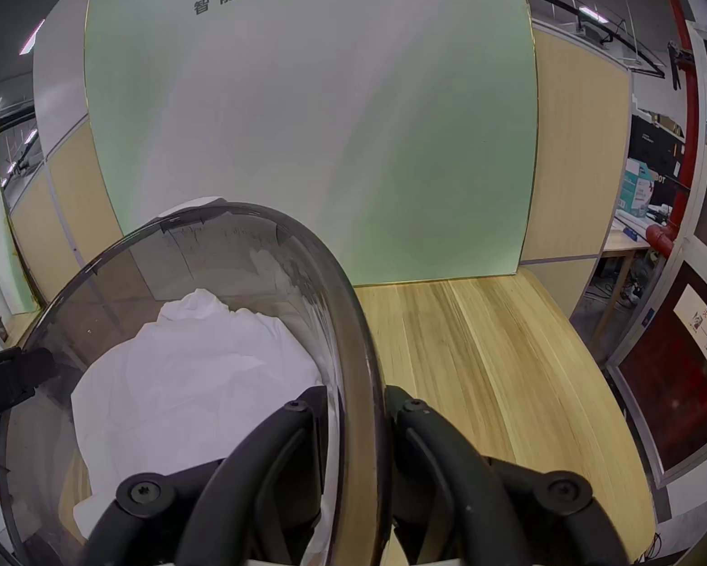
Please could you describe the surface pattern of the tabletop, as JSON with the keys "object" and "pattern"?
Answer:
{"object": "tabletop", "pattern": "wood grain"}
I want to know how far the point at (158, 120) is from the camera. Round it. Use a full sentence.
Answer:
Relative to the camera, the point at (158, 120) sits at a depth of 41 centimeters.
What is the distance between the camera and the desk located at (479, 381)? Round it. Use a full sentence.
Answer:
The z-distance from the camera to the desk located at (479, 381) is 41 centimeters.
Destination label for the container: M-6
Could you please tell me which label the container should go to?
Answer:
The container should go to M-6.
What depth would a depth sensor at the camera report for the point at (392, 240)? Round it. Tell me briefly.
Answer:
The point at (392, 240) sits 59 centimeters from the camera.
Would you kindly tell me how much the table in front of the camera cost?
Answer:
I'm sorry, but the photo can't show how much the table cost.
camera to the point at (356, 166) distance pls
Round it. Use a full sentence.
Answer:
In camera coordinates, the point at (356, 166) has a depth of 50 centimeters.
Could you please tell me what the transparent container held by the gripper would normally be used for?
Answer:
A container like this is normally used for holding or storing things.
